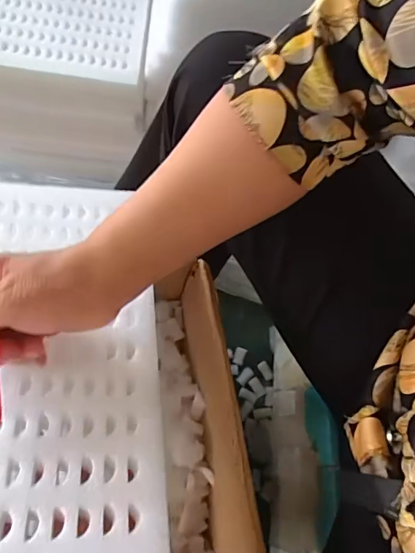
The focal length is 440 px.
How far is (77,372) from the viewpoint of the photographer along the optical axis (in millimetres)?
328

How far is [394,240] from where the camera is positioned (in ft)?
1.520

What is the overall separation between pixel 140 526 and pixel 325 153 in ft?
0.876

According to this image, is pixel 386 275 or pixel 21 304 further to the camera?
pixel 386 275

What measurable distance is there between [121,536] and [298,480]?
33.1 centimetres

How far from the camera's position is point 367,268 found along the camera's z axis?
0.470m

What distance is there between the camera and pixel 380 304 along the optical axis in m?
0.470

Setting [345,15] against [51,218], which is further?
[51,218]

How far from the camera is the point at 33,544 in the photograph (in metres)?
0.250

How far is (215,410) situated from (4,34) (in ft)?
1.961

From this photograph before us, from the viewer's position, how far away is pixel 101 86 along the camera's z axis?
2.061 feet

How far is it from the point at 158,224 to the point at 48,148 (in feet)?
1.791

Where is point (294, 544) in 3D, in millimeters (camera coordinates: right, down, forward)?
(101, 316, 524)

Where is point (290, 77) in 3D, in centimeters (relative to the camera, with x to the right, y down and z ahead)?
(5.1, -12.3, 27.6)

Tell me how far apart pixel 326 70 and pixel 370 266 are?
254mm

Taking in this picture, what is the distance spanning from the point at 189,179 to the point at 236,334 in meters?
0.524

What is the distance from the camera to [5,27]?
2.077 feet

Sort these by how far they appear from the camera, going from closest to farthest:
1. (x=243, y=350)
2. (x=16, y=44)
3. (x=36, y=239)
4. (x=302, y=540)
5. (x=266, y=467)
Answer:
(x=36, y=239), (x=302, y=540), (x=16, y=44), (x=266, y=467), (x=243, y=350)

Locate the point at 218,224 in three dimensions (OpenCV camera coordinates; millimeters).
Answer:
(7, -36, 304)

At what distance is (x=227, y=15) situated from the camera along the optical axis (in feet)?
1.703

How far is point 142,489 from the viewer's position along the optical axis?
0.931ft

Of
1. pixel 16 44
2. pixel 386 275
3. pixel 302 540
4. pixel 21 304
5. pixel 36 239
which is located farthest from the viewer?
pixel 16 44

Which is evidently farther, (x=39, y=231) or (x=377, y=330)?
(x=377, y=330)
